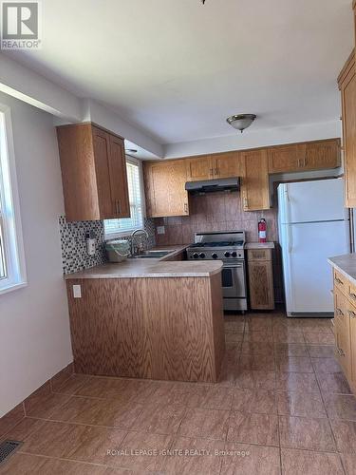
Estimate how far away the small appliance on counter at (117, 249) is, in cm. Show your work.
Opposite edges: (105, 250), (130, 250)
Physical size ≈ 25.5 cm
Size in the image = 130 − 105 = 25 px
Focal length ≈ 320 px
Depth = focal length × physical size ÷ size in the image = 320 × 25.5 ÷ 25 = 326.4 cm
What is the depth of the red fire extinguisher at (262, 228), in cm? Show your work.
Opposite edges: (262, 218), (262, 242)
Physical size ≈ 34.3 cm
Size in the image = 242 − 218 = 24 px
Depth = focal length × physical size ÷ size in the image = 320 × 34.3 ÷ 24 = 457.3 cm
